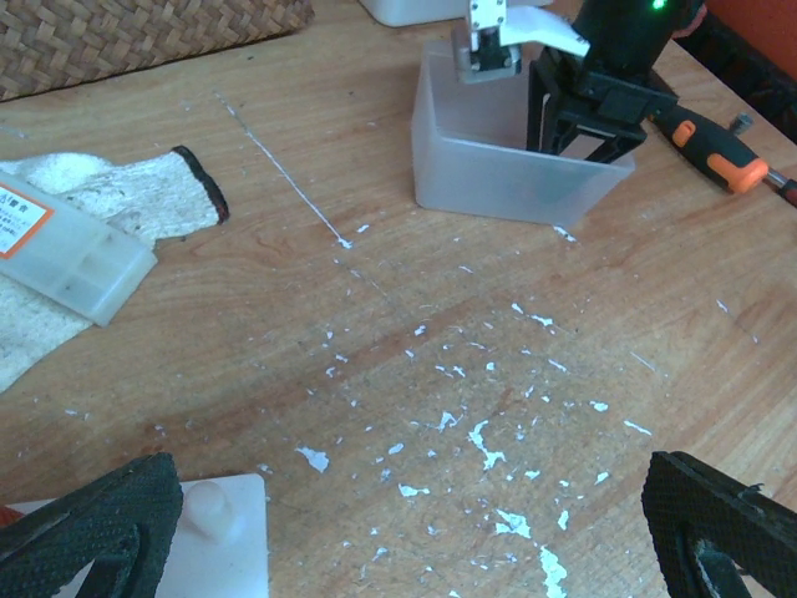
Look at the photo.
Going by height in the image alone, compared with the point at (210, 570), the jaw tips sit higher.
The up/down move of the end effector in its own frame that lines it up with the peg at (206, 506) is 8 centimetres down.
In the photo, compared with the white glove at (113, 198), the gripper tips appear lower.
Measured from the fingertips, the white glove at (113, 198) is 28 centimetres away.
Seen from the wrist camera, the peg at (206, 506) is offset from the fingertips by 8 centimetres left.
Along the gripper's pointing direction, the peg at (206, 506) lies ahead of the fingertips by 6 centimetres.
